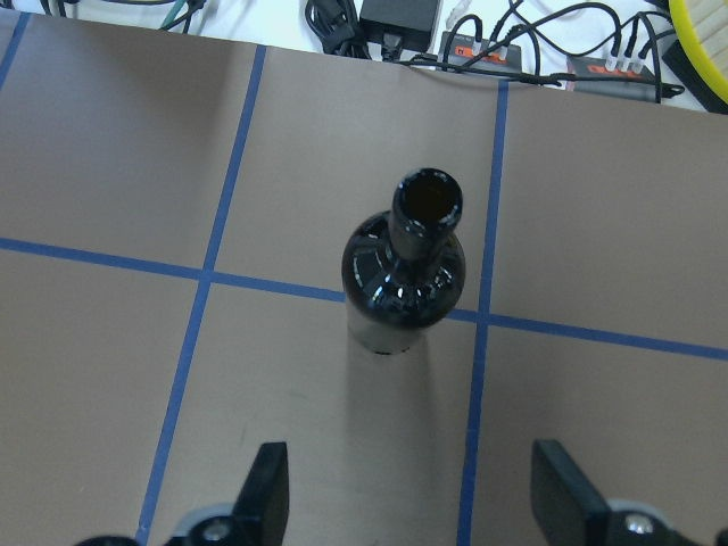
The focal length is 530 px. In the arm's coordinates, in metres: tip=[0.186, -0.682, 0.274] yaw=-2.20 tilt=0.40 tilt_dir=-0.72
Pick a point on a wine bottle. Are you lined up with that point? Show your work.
Wine bottle: pixel (405, 279)
Where the gripper would land: (371, 445)
Gap right in the image ≈ 0.011 m
Gap up in the image ≈ 0.083 m
Image right, in the arm's axes = (cos(yaw), sin(yaw)) = (cos(-2.20), sin(-2.20)) = (-0.589, -0.808)
Image up, in the arm's axes = (-sin(yaw), cos(yaw)) = (0.808, -0.589)
Move = gap right × image right + gap up × image up = 0.011 × (-0.589, -0.808) + 0.083 × (0.808, -0.589) = (0.061, -0.058) m
New position = tip + move = (0.186, -0.682) + (0.061, -0.058) = (0.247, -0.740) m
Length of the move = √(0.061² + (-0.058)²) = 0.084 m
Lined up (within 0.02 m)? 0.084 ≥ 0.02, so no
